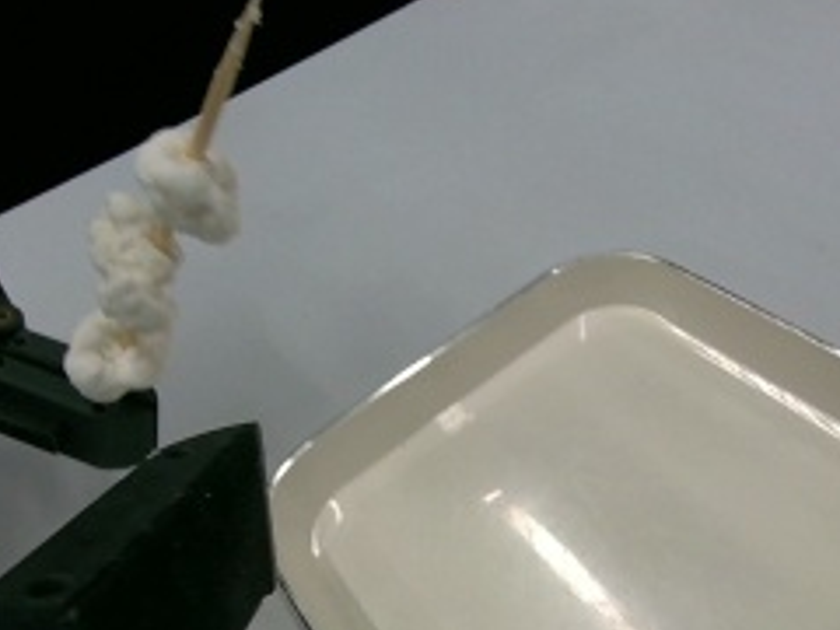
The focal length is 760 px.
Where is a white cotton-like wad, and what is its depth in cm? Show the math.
Location: (187, 183)
Opposite edges: (163, 216), (220, 159)
Span in the image = sqrt((220 - 163)**2 + (216 - 159)**2) = 81 px
True span ~ 1.6 cm
Distance from the camera = focal length * true span / span in the image = 760 * 1.6 / 81 = 15.0 cm
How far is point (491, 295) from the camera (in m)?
0.284
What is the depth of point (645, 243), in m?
0.284
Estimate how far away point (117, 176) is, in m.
0.441
